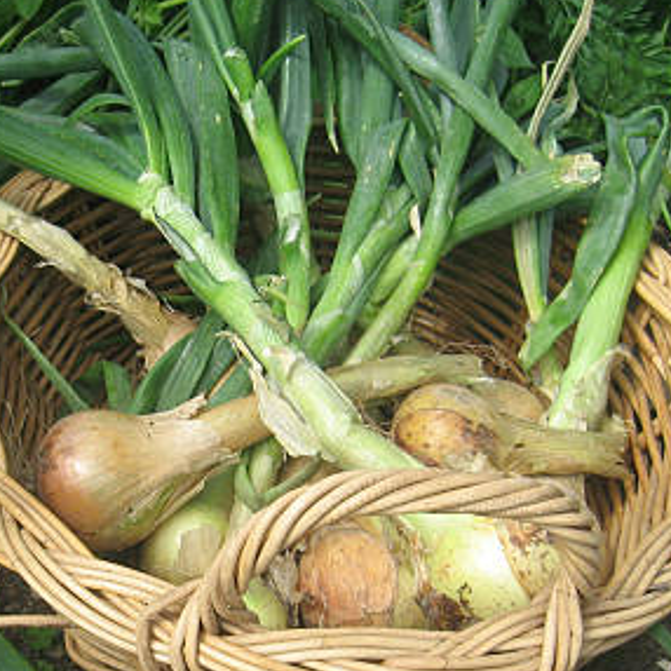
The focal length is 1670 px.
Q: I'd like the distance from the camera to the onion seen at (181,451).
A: 819 millimetres.
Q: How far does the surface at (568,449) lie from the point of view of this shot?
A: 821 millimetres.
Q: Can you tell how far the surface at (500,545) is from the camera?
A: 759 millimetres.
